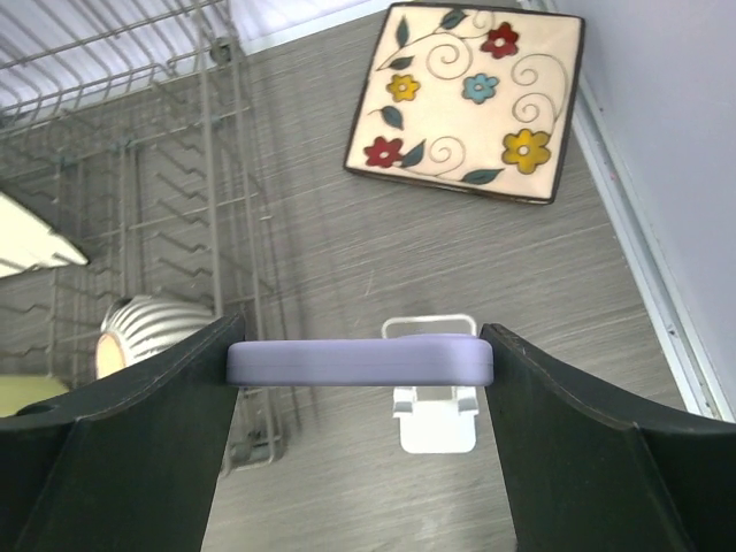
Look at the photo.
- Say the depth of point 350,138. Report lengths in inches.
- 18.4 in
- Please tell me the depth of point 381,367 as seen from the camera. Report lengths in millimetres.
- 122 mm
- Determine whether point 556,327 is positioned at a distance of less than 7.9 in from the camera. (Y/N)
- N
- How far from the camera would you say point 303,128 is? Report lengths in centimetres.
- 50.2 cm
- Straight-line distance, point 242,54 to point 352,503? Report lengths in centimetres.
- 50.6 cm
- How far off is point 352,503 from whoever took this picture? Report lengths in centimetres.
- 40.3 cm
